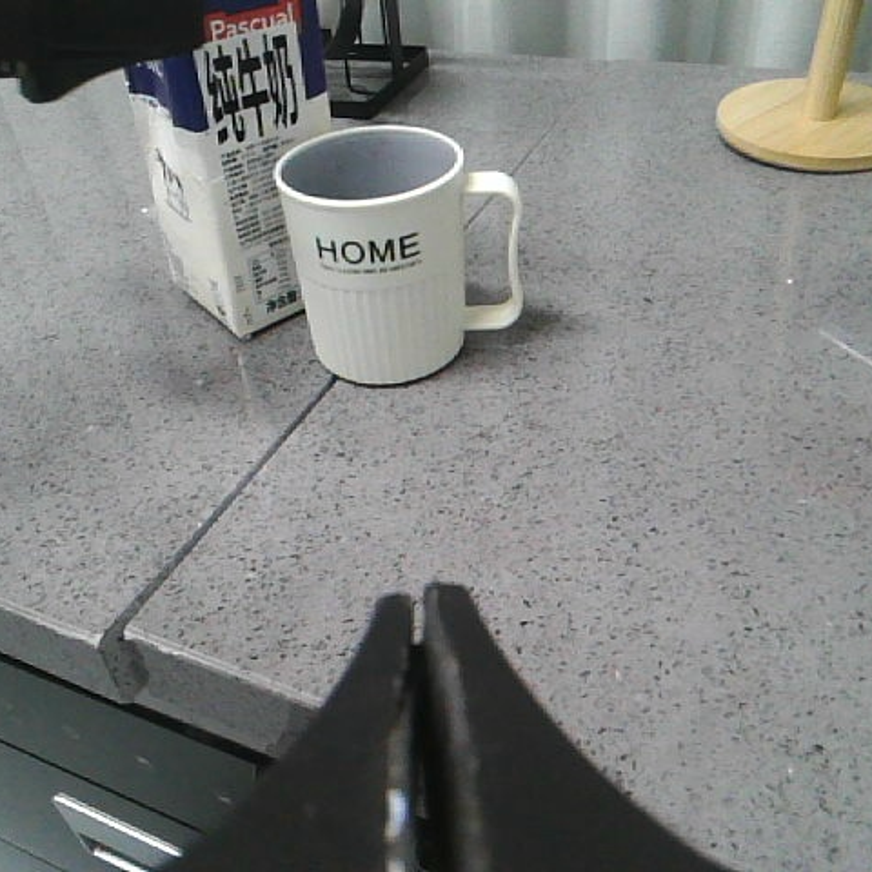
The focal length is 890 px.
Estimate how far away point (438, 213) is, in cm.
37.5
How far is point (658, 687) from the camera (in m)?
0.289
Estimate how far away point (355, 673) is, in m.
0.089
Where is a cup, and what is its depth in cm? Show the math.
Position in the image: (349, 253)
Endpoints: (383, 126), (439, 369)
Span in the image = sqrt((439 - 383)^2 + (369 - 126)^2) = 249 px
True span ≈ 11.5 cm
Distance = focal length * true span / span in the image = 890 * 11.5 / 249 = 41.1 cm
